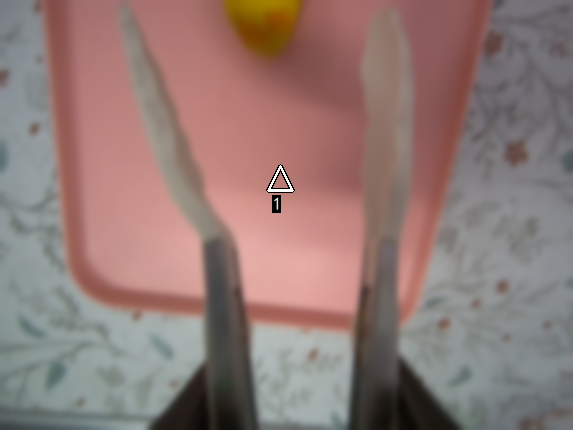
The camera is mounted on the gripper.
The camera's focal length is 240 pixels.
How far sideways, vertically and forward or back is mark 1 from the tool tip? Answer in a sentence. The end effector reaches mark 1 with its fingertips after moving 16mm to the left, 26mm up and 107mm forward.
